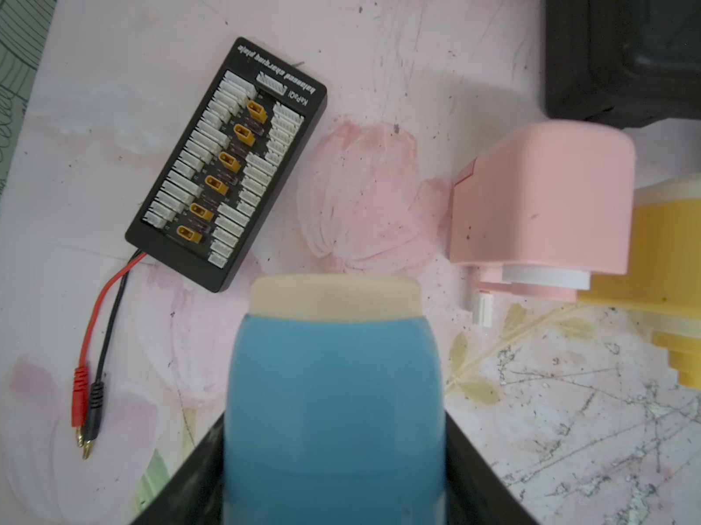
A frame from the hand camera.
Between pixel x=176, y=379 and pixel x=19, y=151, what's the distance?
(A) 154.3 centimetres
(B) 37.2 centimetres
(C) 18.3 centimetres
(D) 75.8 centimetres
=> C
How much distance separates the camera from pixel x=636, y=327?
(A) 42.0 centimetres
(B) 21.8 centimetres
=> B
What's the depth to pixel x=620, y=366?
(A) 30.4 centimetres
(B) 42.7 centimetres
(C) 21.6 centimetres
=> C
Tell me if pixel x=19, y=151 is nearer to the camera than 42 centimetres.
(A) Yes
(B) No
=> A
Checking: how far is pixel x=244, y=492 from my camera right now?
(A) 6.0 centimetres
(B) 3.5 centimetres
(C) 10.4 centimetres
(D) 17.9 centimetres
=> A
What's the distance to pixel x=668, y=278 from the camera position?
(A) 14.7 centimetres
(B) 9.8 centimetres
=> A
